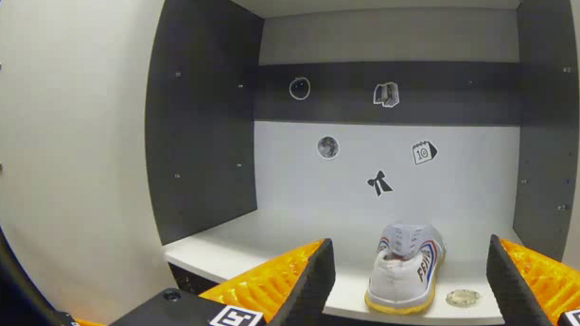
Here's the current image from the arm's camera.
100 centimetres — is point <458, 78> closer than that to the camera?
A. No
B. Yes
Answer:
B.
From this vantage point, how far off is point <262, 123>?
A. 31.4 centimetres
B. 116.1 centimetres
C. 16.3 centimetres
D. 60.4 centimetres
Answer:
D.
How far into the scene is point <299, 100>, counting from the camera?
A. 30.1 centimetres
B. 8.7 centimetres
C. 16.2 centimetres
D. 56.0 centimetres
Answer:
D.
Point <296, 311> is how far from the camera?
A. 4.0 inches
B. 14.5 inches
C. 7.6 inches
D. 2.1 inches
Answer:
A.
